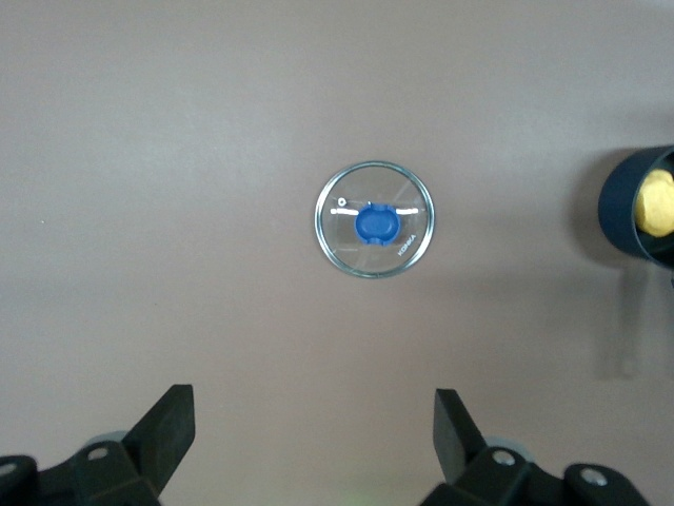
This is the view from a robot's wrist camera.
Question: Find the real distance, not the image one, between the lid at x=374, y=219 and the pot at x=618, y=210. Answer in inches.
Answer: 12.9

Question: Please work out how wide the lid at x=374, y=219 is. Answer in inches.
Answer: 6.8

